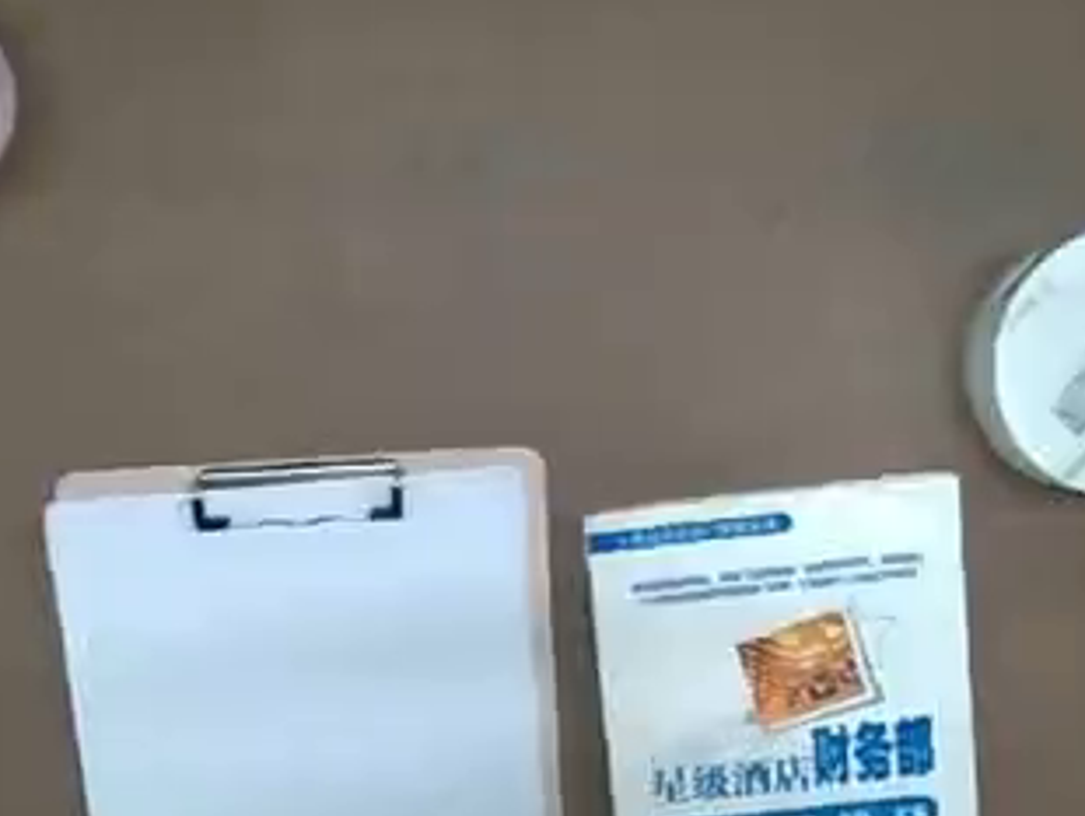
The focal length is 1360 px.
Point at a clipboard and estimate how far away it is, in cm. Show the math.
Pixel: (313, 667)
Edges: (84, 789), (555, 758)
Span in the image = √((555 - 84)² + (789 - 758)²) = 472 px
True span ≈ 22.3 cm
Depth = focal length · true span / span in the image = 1360 · 22.3 / 472 = 64.3 cm
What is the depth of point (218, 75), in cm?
58.9
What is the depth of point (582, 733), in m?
0.641
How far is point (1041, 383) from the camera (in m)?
0.583
